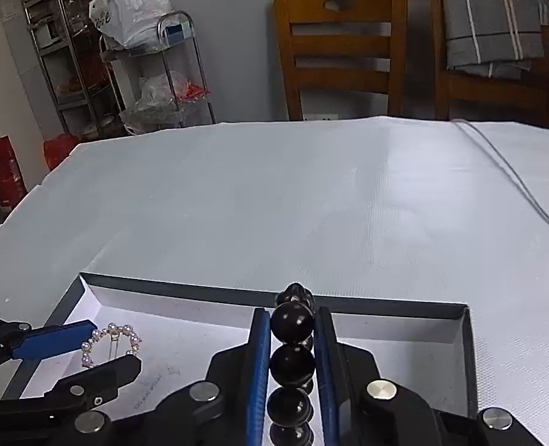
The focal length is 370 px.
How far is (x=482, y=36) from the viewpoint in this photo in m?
0.81

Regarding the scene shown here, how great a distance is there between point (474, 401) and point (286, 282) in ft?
0.58

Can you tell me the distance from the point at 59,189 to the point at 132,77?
3.253 ft

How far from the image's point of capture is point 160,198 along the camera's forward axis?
0.43m

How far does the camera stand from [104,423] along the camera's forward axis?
0.204 ft

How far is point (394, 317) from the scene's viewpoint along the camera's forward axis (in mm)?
221

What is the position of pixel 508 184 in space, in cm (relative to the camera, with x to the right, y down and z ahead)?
(25.2, -4.3, 34.4)

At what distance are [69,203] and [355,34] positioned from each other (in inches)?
37.15

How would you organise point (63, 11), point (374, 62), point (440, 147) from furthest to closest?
point (63, 11), point (374, 62), point (440, 147)

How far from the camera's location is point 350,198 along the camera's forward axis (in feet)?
1.21

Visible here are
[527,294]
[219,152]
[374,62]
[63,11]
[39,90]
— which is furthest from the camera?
[39,90]

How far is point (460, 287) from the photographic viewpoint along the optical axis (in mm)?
260

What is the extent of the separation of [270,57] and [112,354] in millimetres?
1182

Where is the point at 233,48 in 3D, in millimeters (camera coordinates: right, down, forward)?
(-144, -602, 1184)

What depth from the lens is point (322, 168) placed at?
1.379 feet

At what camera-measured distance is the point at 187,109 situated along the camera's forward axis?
117.1cm

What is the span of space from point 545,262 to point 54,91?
2.75 meters

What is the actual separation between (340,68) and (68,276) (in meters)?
1.03

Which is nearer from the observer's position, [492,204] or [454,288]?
[454,288]

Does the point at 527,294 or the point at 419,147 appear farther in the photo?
the point at 419,147

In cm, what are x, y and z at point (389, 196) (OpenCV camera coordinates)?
(11.5, -2.6, 36.0)

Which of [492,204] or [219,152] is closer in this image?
[492,204]

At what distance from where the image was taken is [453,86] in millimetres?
929
